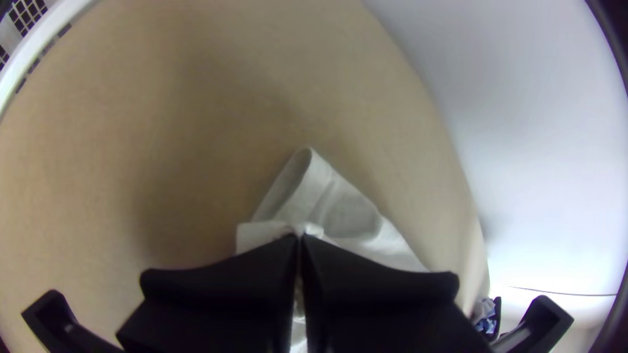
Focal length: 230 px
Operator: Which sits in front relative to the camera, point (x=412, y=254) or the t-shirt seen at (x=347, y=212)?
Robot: The t-shirt seen at (x=347, y=212), it seems.
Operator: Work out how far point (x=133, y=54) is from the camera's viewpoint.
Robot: Looks like 105mm.
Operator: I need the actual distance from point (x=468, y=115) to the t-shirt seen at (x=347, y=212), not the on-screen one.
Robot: Somewhere around 387mm.
